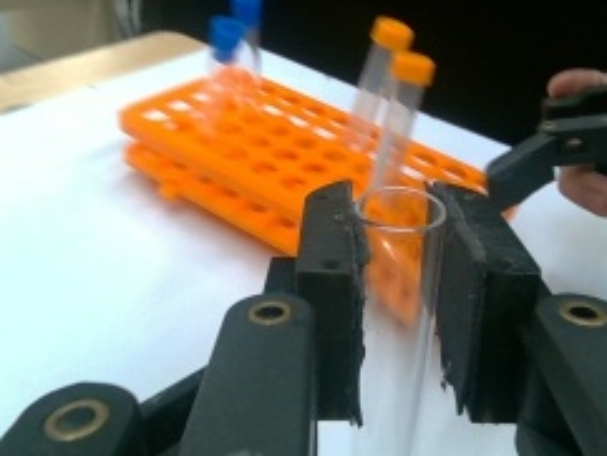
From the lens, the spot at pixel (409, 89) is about 27.8 centimeters away.
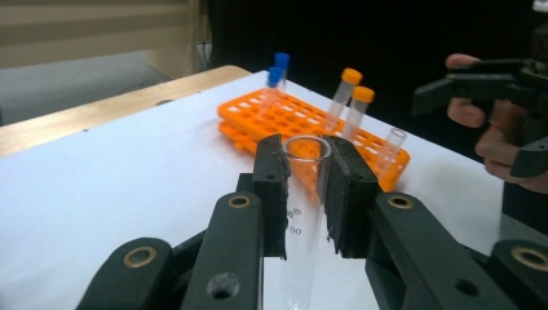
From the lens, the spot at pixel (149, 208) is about 29.2 centimeters away.
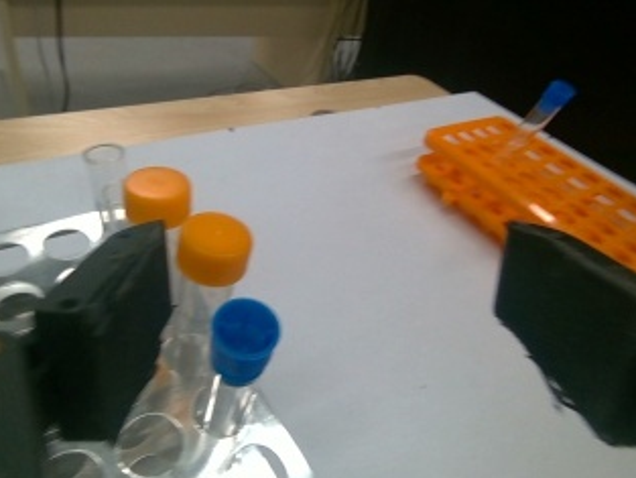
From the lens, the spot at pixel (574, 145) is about 112.2 centimeters away.
